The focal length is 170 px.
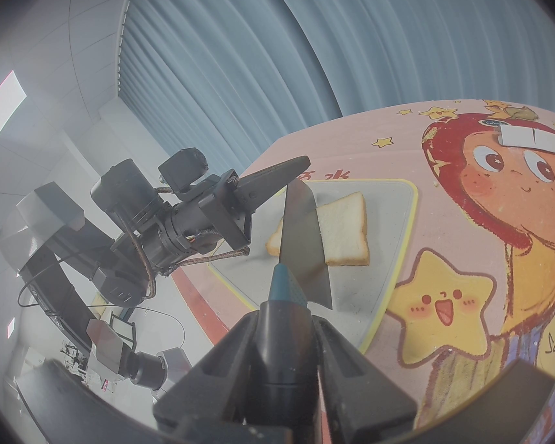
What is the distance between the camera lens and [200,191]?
14.7 centimetres

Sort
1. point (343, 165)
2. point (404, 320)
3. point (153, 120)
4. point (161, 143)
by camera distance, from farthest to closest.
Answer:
point (161, 143) → point (153, 120) → point (343, 165) → point (404, 320)

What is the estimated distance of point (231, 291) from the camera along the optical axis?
19.3cm

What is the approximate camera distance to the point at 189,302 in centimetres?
22.4

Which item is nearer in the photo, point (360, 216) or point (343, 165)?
point (360, 216)

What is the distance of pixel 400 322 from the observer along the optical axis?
3.32 inches

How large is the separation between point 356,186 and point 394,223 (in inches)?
3.10

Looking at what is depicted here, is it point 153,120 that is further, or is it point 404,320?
point 153,120

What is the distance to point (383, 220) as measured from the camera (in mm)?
144

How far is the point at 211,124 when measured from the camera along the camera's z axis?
4.968 feet

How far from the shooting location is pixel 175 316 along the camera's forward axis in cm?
151.0

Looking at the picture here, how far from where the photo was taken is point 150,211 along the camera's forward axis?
0.146 meters

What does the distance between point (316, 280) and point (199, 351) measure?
1.486m

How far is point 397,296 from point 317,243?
3.06 inches

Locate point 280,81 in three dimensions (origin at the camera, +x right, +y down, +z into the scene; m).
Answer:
(0.007, -0.861, 0.861)

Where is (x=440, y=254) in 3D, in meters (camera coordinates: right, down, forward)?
(0.125, 0.024, 0.095)

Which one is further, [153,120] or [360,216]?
[153,120]

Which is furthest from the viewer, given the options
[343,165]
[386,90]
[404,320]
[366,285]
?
[386,90]

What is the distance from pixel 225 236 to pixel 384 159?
23.1cm

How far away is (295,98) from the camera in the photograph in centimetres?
91.0

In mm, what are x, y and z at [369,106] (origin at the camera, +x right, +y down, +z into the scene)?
(476, -616, 711)

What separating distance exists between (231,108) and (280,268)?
1.575 metres

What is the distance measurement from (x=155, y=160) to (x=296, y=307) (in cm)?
339.6
